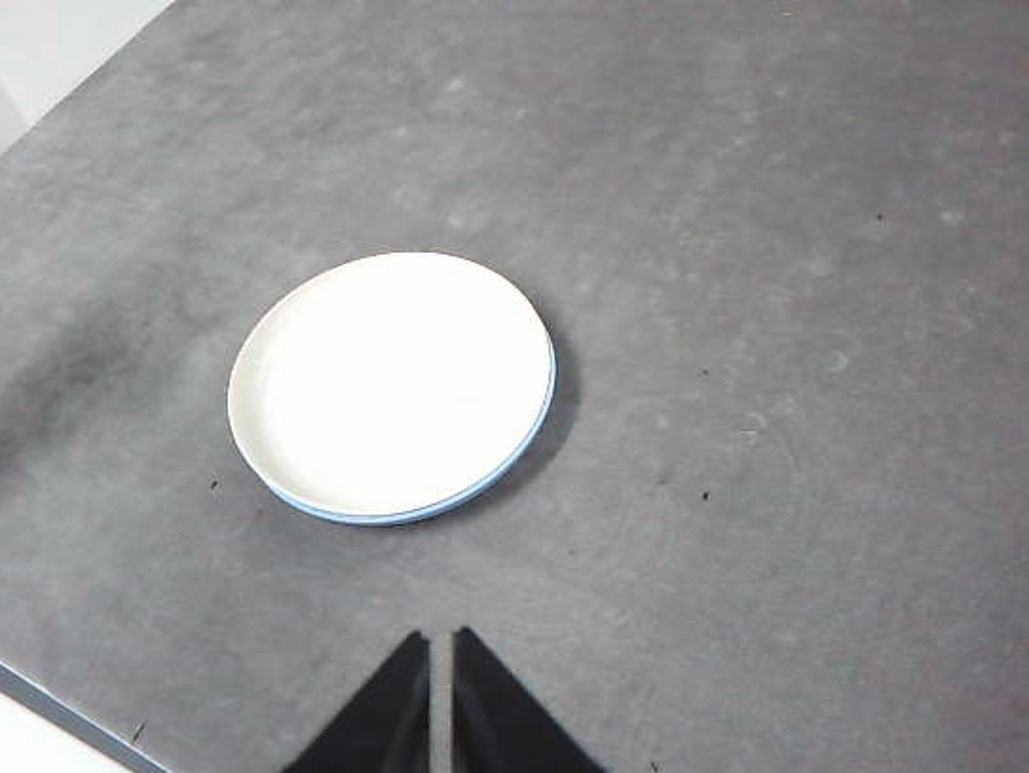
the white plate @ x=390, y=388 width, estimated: 198 mm
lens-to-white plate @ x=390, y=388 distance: 543 mm
